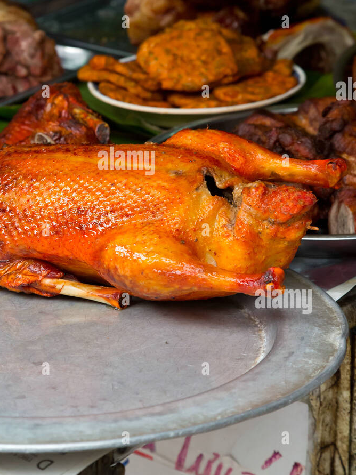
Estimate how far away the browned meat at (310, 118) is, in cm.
221.9
